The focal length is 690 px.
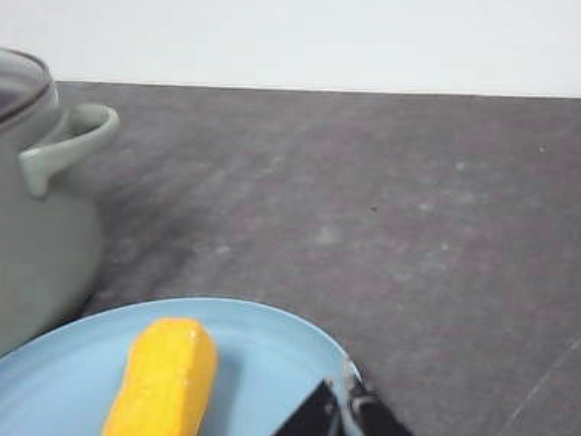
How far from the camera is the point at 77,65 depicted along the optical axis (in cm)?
89.9

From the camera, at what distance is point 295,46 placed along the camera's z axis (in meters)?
0.79

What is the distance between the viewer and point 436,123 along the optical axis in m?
0.69

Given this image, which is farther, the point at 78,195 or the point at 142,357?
the point at 78,195

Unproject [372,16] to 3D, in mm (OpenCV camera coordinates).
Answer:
(88, -215, 748)

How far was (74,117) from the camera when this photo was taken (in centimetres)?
40.7

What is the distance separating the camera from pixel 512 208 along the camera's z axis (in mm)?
513

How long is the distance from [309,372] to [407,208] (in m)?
0.21

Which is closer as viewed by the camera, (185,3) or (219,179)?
(219,179)

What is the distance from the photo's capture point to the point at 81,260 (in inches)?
15.96

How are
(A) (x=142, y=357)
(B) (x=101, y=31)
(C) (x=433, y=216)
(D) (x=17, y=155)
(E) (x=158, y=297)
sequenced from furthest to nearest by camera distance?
(B) (x=101, y=31), (C) (x=433, y=216), (E) (x=158, y=297), (D) (x=17, y=155), (A) (x=142, y=357)

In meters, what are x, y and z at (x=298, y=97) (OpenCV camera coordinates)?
(0.010, -0.137, 0.796)

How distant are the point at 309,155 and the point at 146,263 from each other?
21.4 centimetres

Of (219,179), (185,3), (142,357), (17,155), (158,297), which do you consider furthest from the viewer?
(185,3)

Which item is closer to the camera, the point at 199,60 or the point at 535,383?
the point at 535,383

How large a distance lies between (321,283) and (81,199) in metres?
0.15

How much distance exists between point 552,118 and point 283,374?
0.45 meters

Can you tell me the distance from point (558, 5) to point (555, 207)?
27.2cm

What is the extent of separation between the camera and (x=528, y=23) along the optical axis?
0.70 m

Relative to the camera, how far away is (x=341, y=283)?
0.44 m

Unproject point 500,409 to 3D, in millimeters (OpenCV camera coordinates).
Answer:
(103, 94, 328)

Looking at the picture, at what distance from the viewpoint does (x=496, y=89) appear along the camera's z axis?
741mm

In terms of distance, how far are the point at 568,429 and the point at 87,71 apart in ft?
2.48
